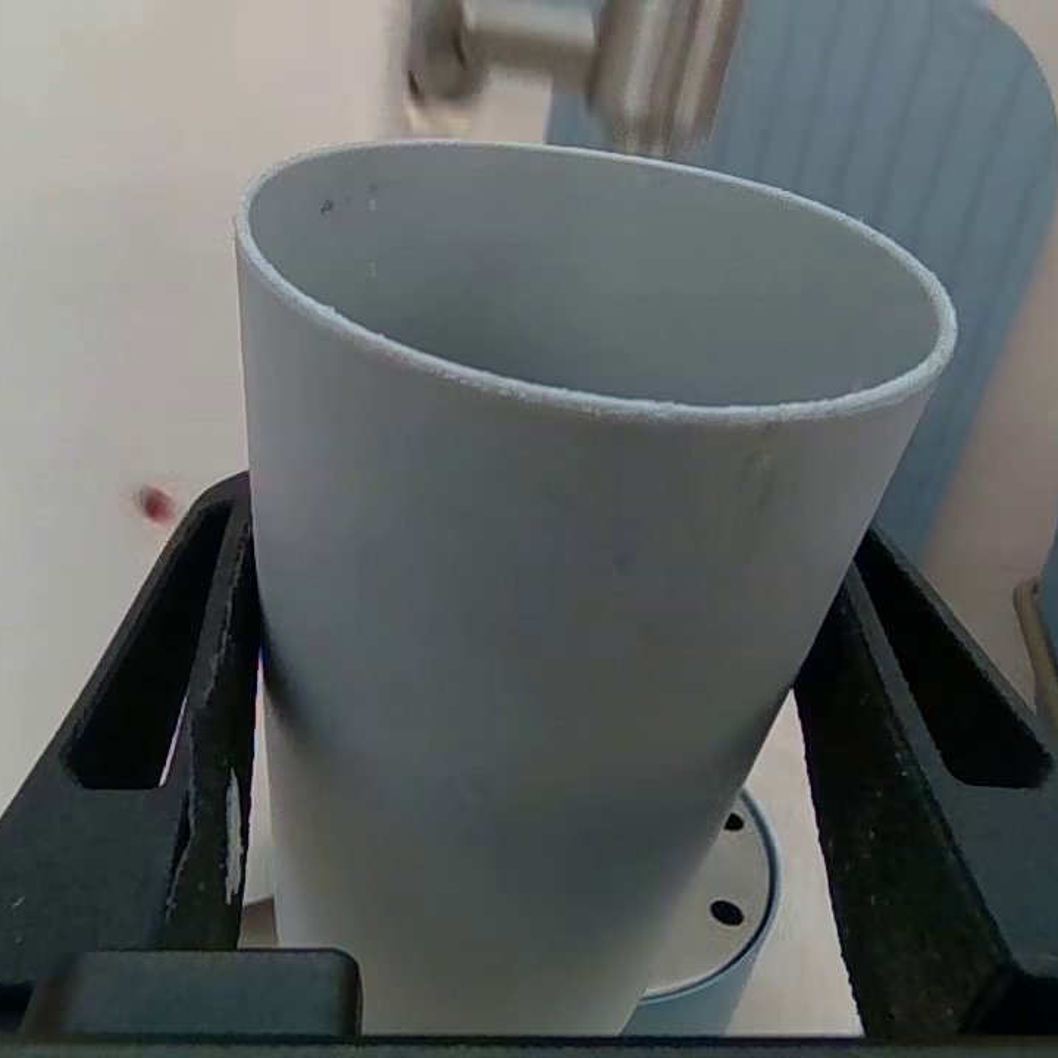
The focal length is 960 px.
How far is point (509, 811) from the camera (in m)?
0.095
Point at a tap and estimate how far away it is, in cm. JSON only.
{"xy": [645, 58], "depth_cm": 18.6}
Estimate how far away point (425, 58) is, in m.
0.201
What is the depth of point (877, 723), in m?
0.087
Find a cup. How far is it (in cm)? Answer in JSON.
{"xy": [557, 587], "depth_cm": 7.7}
